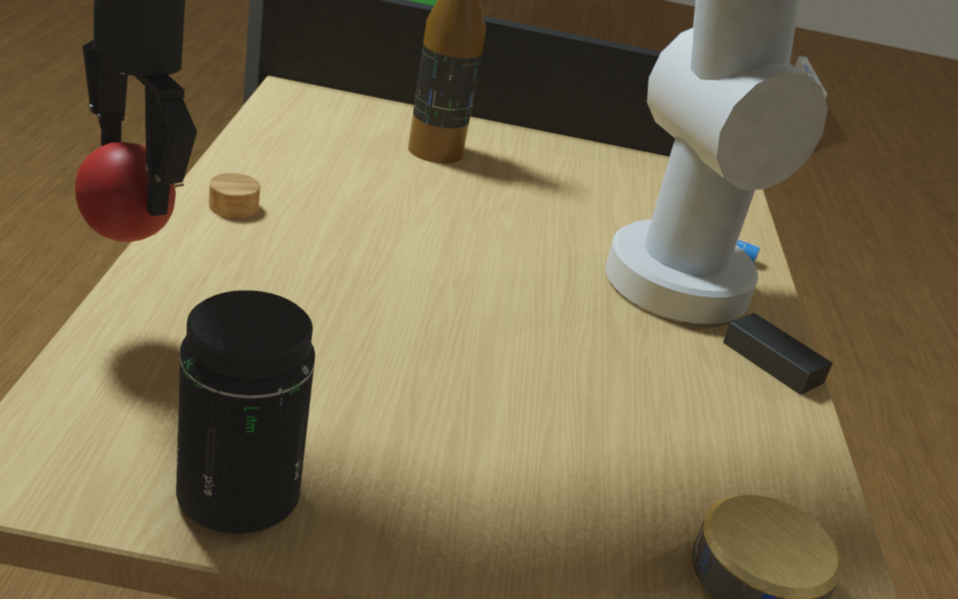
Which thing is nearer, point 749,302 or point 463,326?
point 463,326

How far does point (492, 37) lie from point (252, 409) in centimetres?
71.8

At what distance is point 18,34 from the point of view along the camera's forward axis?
127.48 inches

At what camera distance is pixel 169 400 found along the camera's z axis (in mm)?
696

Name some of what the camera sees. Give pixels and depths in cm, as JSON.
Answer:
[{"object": "box", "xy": [778, 353], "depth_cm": 84.2}, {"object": "cylinder", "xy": [234, 195], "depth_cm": 90.5}]

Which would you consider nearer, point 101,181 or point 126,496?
point 126,496

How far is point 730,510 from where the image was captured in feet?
2.121

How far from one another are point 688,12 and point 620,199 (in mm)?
4080

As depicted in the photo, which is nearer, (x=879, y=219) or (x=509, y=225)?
(x=509, y=225)

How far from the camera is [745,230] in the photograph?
1082 millimetres

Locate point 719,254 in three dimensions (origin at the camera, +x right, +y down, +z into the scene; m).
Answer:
(0.207, -0.038, 0.897)

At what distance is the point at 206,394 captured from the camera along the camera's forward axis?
21.67 inches

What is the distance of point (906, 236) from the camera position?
3.111 m

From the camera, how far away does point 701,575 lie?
629 millimetres

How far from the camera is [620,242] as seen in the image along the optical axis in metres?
0.931

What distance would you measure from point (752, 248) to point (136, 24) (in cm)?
61.9

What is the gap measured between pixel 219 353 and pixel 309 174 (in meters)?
0.502

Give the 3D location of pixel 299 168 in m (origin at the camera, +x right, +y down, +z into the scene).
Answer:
(-0.176, -0.129, 1.023)
